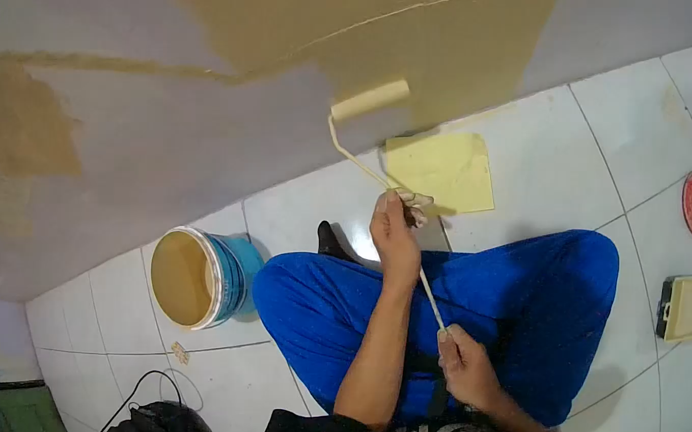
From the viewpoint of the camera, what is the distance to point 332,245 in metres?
0.59

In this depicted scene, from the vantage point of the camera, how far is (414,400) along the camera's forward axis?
39.7 centimetres

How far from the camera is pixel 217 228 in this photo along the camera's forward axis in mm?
718

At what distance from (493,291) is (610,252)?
221 mm

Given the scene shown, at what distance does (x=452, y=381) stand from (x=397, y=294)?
0.455 feet

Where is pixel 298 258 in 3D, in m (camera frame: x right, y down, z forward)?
(-0.071, 0.062, 0.454)

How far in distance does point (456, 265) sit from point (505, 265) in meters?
0.08

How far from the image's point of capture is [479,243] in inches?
22.19

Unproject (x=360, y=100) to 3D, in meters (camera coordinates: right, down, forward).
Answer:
(0.017, -0.161, 0.414)

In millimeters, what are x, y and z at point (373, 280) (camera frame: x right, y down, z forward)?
(42, 102, 489)

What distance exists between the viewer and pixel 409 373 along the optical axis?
44.0cm

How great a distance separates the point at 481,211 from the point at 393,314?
0.30m

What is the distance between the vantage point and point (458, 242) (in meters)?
0.58

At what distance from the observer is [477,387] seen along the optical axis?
1.070ft

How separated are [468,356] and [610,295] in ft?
0.94

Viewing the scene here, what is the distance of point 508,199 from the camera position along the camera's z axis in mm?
552

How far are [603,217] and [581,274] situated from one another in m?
0.21

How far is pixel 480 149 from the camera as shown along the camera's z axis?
573mm
